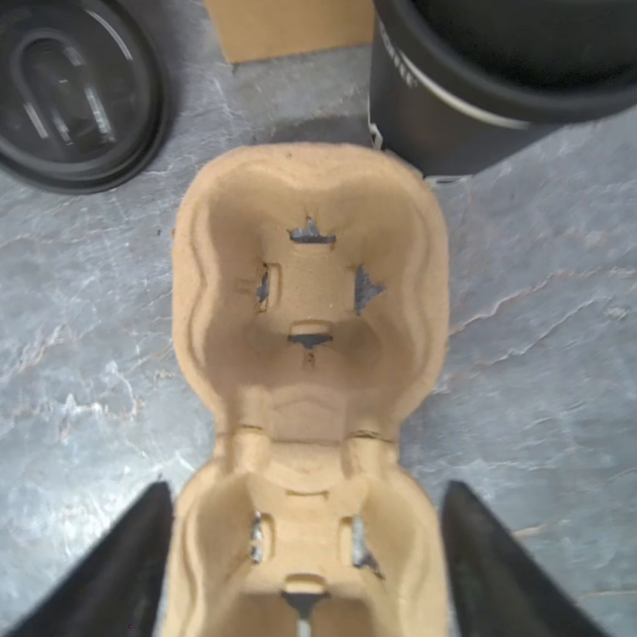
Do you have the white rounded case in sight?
No.
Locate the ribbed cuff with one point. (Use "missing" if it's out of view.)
missing
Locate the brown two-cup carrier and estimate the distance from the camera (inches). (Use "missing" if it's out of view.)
[309, 303], 7.9 inches
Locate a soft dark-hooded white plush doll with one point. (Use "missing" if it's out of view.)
missing
